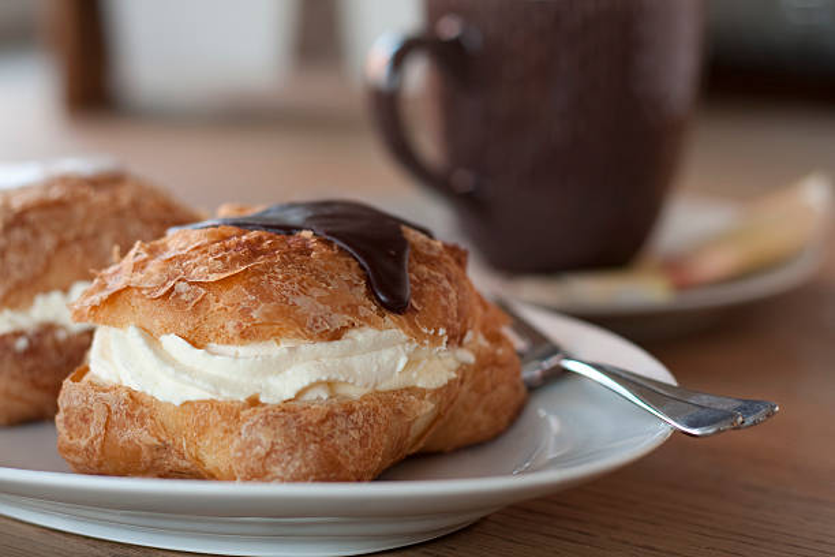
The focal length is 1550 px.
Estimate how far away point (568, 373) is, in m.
0.376
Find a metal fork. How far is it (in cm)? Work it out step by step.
Position in the image: (635, 385)
Opposite edges: (515, 341), (755, 423)
Apparent size = √((755 - 515)² + (423 - 341)²) = 254 px
Physical size ≈ 5.6 cm
Depth = focal length · physical size / apparent size = 1550 · 5.6 / 254 = 34.2 cm
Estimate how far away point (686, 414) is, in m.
0.328
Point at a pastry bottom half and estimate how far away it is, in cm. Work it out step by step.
Position in the image: (281, 429)
Opposite edges: (60, 441), (515, 417)
Apparent size = √((515 - 60)² + (441 - 417)²) = 456 px
Physical size ≈ 9.6 cm
Depth = focal length · physical size / apparent size = 1550 · 9.6 / 456 = 32.6 cm
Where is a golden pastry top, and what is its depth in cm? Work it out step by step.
Position in the image: (274, 288)
Opposite edges: (90, 288), (495, 309)
Apparent size = √((495 - 90)² + (309 - 288)²) = 406 px
Physical size ≈ 8.6 cm
Depth = focal length · physical size / apparent size = 1550 · 8.6 / 406 = 32.8 cm
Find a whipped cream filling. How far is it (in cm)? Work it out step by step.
Position in the image: (270, 365)
Opposite edges: (90, 365), (470, 362)
Apparent size = √((470 - 90)² + (365 - 362)²) = 380 px
Physical size ≈ 8.0 cm
Depth = focal length · physical size / apparent size = 1550 · 8.0 / 380 = 32.6 cm
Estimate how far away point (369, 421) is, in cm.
32.3
